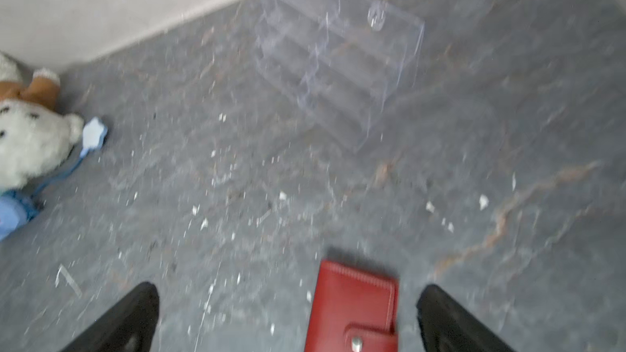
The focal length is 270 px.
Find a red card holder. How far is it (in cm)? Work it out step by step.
Position in the image: (350, 351)
Endpoints: (309, 320), (397, 336)
Span in pixels = sqrt((397 - 309)^2 + (336 - 320)^2) = 89 px
Actual span: about 8.0 cm
Depth = focal length * actual span / span in pixels = 270 * 8.0 / 89 = 24.3 cm
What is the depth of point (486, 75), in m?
0.300
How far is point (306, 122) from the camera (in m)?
0.352
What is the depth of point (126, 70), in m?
0.511
